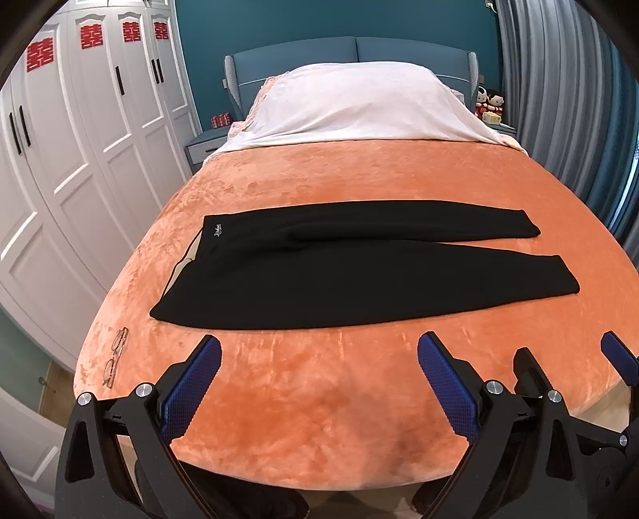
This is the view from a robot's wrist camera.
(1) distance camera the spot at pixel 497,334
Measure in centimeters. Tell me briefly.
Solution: Maybe 31.3 centimeters.
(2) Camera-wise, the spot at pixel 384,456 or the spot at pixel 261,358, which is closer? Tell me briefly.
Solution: The spot at pixel 384,456, it seems.
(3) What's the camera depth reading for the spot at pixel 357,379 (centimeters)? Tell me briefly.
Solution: Roughly 30.4 centimeters.
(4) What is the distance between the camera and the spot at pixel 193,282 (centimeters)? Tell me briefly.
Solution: About 44.3 centimeters from the camera.
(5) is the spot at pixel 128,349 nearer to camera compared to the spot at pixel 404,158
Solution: Yes.
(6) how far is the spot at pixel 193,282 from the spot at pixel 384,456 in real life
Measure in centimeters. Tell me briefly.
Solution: Just about 44.1 centimeters.
